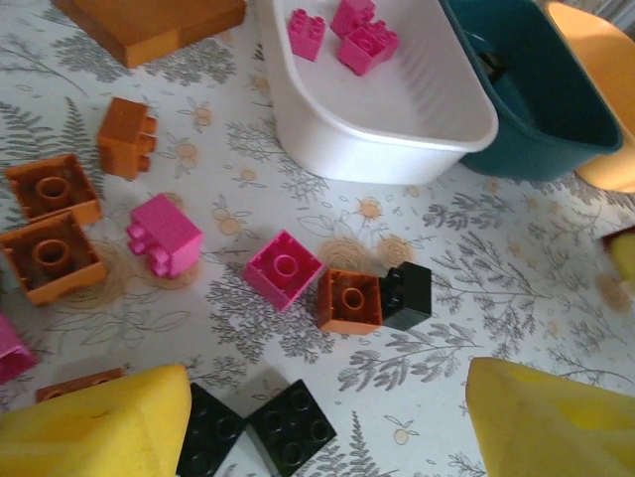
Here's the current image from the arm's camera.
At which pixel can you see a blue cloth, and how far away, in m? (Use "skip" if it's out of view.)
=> skip
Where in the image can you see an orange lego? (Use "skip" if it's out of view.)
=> (349,300)
